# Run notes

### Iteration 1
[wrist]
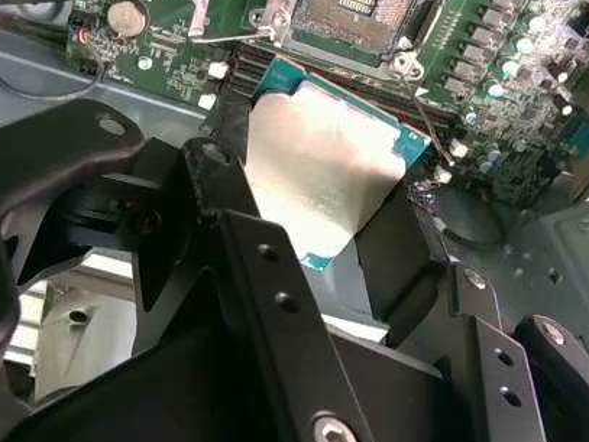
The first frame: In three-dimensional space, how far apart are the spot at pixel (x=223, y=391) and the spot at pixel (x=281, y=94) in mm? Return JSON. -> {"result_mm": 81}

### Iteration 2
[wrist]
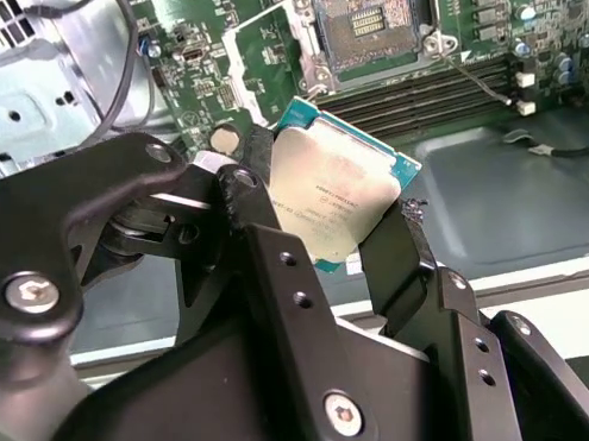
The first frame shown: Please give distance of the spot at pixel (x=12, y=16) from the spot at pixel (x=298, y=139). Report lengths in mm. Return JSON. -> {"result_mm": 258}
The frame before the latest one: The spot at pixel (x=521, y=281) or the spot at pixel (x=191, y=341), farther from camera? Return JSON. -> {"result": "spot at pixel (x=521, y=281)"}
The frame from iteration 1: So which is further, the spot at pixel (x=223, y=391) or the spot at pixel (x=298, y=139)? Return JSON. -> {"result": "spot at pixel (x=298, y=139)"}
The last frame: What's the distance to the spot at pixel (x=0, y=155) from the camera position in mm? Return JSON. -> {"result_mm": 259}
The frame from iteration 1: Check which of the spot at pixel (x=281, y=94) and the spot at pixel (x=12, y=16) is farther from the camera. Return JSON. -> {"result": "spot at pixel (x=12, y=16)"}
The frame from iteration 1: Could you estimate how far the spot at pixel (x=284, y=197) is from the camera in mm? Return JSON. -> {"result_mm": 150}
